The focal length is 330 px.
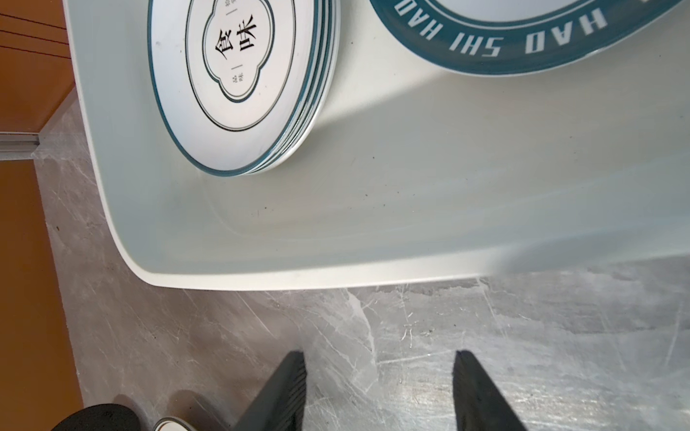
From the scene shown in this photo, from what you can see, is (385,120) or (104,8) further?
(104,8)

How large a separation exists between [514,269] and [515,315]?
0.109 m

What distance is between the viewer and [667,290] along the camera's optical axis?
0.142 meters

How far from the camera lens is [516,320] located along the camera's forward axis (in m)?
0.188

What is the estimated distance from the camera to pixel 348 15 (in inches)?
8.48

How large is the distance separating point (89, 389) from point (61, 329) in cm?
12.5

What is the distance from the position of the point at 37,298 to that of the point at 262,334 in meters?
0.620

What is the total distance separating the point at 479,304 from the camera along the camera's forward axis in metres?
0.200

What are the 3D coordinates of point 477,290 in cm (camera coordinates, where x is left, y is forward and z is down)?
(-8.2, 19.9, 4.2)

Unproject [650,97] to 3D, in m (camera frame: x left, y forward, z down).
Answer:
(-0.137, 0.129, -0.050)

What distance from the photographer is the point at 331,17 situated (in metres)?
0.190

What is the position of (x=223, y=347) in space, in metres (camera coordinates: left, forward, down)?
(0.128, 0.386, 0.130)

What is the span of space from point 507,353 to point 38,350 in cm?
84.3

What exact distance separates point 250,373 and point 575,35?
376 millimetres

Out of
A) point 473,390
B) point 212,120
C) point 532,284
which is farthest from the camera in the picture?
point 212,120

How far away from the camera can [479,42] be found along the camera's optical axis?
0.147m

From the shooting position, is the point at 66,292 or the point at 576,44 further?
the point at 66,292

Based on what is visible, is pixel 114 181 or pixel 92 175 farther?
pixel 92 175

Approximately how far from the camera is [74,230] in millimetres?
626

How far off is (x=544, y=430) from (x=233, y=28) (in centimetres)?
32.6

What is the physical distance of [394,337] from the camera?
9.59 inches

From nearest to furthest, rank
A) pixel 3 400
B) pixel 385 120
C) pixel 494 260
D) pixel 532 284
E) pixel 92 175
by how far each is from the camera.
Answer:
pixel 494 260 < pixel 532 284 < pixel 385 120 < pixel 92 175 < pixel 3 400

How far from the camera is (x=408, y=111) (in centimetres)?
20.2
